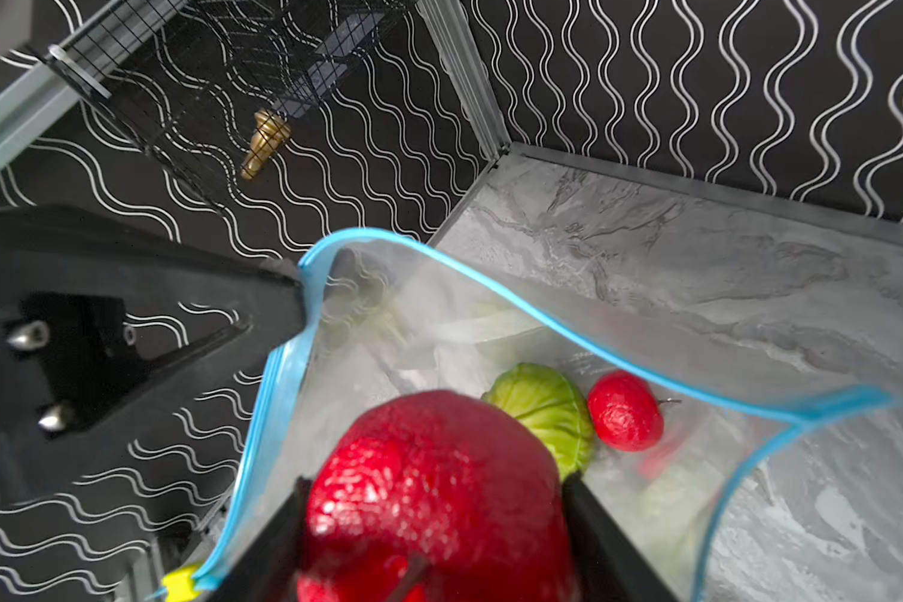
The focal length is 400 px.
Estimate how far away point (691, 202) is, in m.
0.448
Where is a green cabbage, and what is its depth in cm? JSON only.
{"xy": [533, 393], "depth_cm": 32.9}
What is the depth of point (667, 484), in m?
0.326
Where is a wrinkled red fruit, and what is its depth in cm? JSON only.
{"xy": [438, 480], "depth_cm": 7.3}
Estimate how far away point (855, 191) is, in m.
0.378
